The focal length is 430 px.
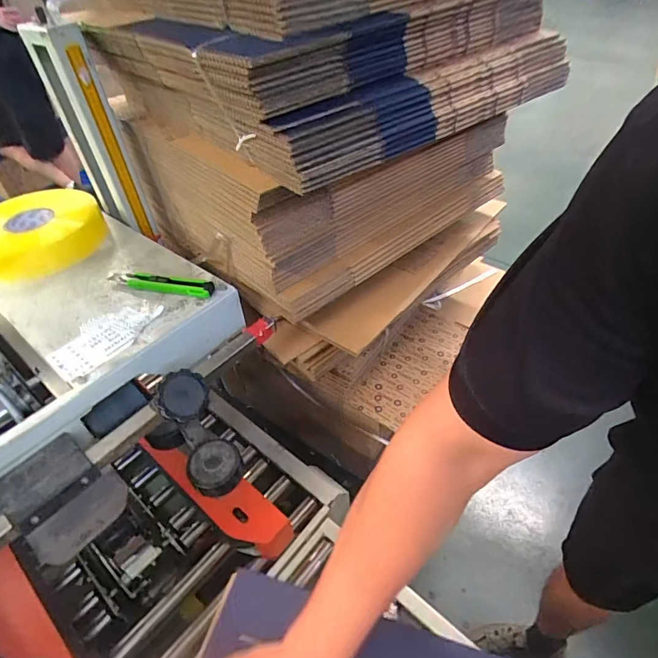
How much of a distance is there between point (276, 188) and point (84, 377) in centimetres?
33.9

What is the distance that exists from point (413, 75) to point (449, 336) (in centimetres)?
58.0

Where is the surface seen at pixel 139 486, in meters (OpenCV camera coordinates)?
(-0.413, 0.344, 0.928)

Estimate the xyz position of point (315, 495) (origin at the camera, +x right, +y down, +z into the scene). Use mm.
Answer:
(-27, 339, 872)

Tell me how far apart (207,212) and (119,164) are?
7.77 inches

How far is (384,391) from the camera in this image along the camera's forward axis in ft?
3.015

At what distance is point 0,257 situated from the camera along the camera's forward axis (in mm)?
686

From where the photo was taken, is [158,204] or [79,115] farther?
[158,204]

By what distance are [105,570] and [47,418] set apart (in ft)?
1.485

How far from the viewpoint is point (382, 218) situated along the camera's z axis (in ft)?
2.472

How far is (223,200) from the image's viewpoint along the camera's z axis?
2.053 feet

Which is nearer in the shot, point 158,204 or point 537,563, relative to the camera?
point 158,204

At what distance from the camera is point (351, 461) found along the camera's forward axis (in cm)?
120.4

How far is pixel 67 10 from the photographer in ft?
2.489

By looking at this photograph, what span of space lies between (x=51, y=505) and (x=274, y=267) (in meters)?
0.400

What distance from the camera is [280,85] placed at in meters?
0.480

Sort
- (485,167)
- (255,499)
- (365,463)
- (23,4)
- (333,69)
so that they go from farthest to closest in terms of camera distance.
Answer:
(23,4), (365,463), (485,167), (255,499), (333,69)

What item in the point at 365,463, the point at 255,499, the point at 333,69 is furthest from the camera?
the point at 365,463

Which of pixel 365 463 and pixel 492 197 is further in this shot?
pixel 365 463

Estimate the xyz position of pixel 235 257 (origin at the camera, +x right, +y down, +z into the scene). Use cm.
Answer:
(-15.4, -11.8, 71.8)

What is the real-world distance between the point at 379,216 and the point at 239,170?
265 mm

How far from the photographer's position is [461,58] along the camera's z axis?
67.6 centimetres

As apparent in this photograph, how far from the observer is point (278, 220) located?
0.606 m
